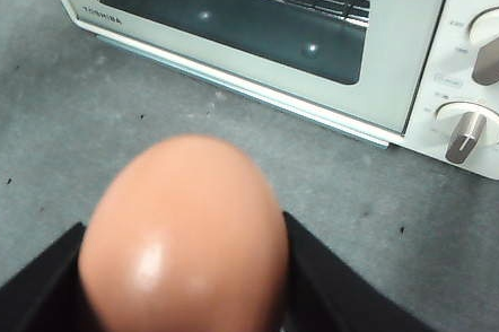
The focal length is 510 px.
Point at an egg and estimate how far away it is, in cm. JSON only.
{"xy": [184, 256], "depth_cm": 8.8}
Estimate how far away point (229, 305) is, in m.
0.087
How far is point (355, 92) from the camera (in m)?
0.330
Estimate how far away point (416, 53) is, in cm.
27.3
